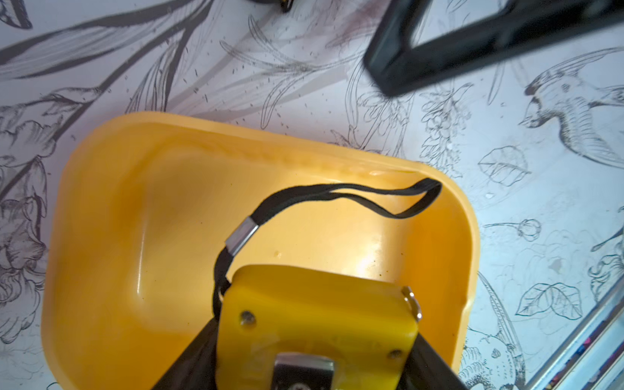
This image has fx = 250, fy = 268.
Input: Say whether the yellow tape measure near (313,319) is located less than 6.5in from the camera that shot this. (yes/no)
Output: yes
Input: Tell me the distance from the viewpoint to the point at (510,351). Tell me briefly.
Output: 9.2in, roughly.
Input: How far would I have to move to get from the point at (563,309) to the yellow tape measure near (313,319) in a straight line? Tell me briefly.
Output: Roughly 11.6in in a straight line.
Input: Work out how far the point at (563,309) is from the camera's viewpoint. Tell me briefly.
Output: Roughly 9.3in from the viewpoint.
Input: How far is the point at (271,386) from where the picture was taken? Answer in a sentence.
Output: The point at (271,386) sits about 2.7in away.
